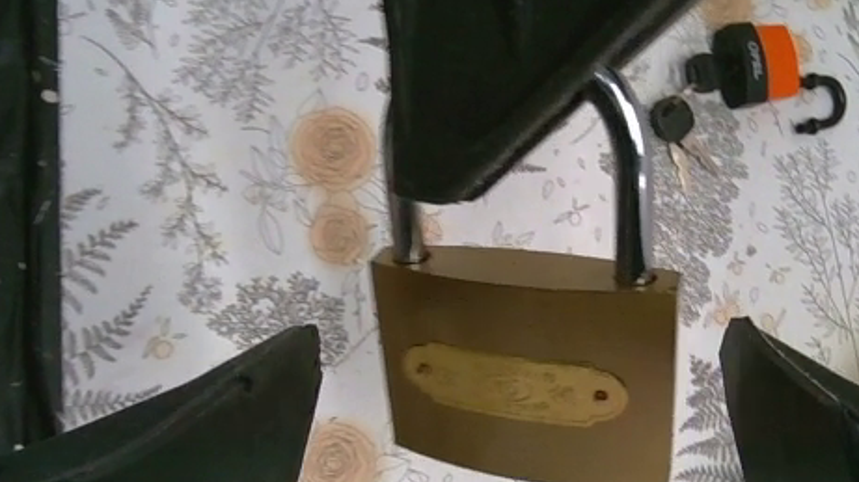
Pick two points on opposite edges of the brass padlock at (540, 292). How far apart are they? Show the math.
Physical size: about 6.2 cm
Edges: (379, 315), (674, 273)
Size in pixels = sqrt((674 - 379)^2 + (315 - 273)^2) = 298 px
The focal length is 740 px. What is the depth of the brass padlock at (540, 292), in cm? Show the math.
Depth = focal length * physical size / size in pixels = 740 * 6.2 / 298 = 15.4 cm
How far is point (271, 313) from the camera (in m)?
0.330
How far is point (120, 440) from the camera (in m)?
0.087
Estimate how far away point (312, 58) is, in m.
0.345
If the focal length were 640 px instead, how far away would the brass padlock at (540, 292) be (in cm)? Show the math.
Depth = focal length * physical size / size in pixels = 640 * 6.2 / 298 = 13.3 cm
